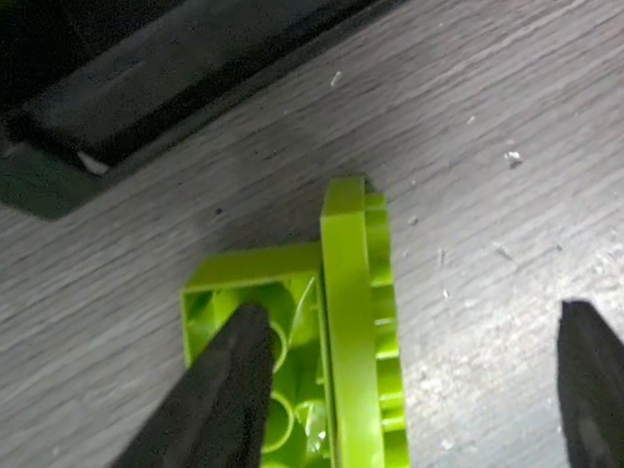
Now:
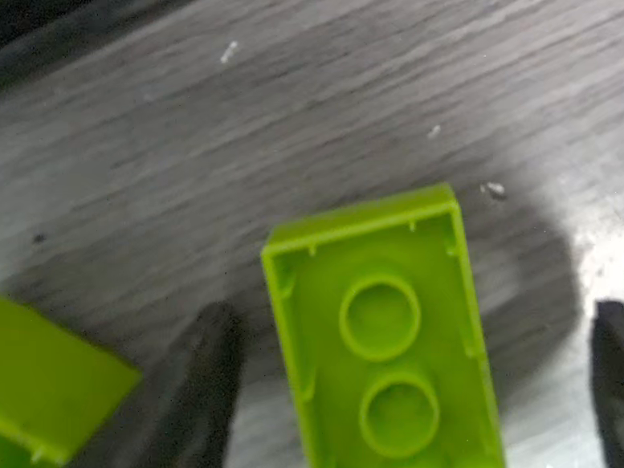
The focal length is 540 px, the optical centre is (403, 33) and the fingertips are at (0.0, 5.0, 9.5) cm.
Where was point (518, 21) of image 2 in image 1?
[520, 43]
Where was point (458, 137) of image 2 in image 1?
[487, 123]
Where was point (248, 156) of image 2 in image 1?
[351, 146]
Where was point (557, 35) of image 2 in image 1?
[546, 50]
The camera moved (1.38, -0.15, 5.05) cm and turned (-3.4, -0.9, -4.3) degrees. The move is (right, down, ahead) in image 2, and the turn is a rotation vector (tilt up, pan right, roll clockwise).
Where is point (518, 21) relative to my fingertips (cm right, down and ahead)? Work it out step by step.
Same point in image 1: (520, 43)
Lens distortion: small
Without the rotation = (520, 43) rotated by (3.4, 0.9, 4.3) degrees = (529, 20)
Shift in x = 529 - 518 = 11 px
Pixels from centre = 529 - 403 = 126 px
Depth = (focal length * move right - pixels from centre * move ahead) / shift = (540 * 1.38 - 126 * 5.05) / 11 = (745.2 - 636.3) / 11 = 108.9 / 11 = 9.9 cm
Right of the camera = (x - centre x) * depth / focal length = (518 - 403) * 9.9 / 540 = 2.1 cm
Down from the camera = (y - centre y) * depth / focal length = (21 - 33) * 9.9 / 540 = -0.2 cm
From the fingertips = (right, down, depth) - fingertips = (2.1, -0.2, 9.9) - (0.0, 5.0, 9.5) = (2.1, -5.2, 0.4) cm
Between the fingers? no
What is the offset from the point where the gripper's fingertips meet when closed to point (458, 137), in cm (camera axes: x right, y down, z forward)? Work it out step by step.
Same point in image 1: (487, 123)
Lens distortion: small
Without the rotation = (487, 123) rotated by (3.4, 0.9, 4.3) degrees = (489, 97)
Shift in y = 97 - 137 = -40 px
Pixels from centre = 97 - 33 = 64 px
Depth = (focal length * move down - pixels from centre * move ahead) / shift = (540 * (-0.15) - 64 * 5.05) / (-40) = (-81 - 323.2) / (-40) = -404.2 / (-40) = 10.1 cm
Right of the camera = (x - centre x) * depth / focal length = (458 - 403) * 10.1 / 540 = 1.0 cm
Down from the camera = (y - centre y) * depth / focal length = (137 - 33) * 10.1 / 540 = 1.9 cm
From the fingertips = (right, down, depth) - fingertips = (1.0, 1.9, 10.1) - (0.0, 5.0, 9.5) = (1.0, -3.1, 0.6) cm
Between the fingers? no
